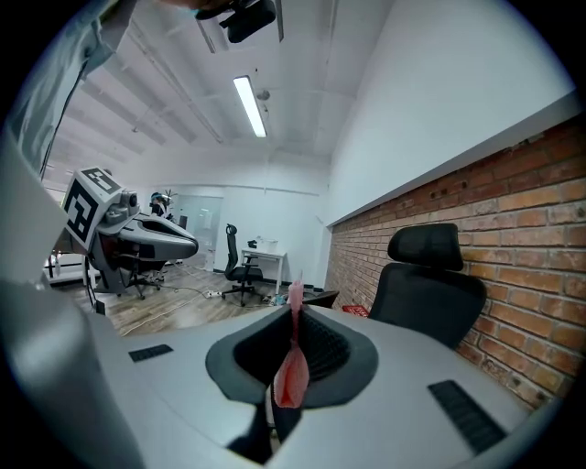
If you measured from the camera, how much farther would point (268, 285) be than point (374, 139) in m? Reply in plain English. Taking point (374, 139) as the reference, point (268, 285) is farther away by 1.96 m.
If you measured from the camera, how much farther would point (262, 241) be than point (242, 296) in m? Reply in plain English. Taking point (242, 296) as the reference, point (262, 241) is farther away by 0.74 m.
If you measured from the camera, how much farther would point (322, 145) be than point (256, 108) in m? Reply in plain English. Taking point (256, 108) as the reference, point (322, 145) is farther away by 1.22 m.
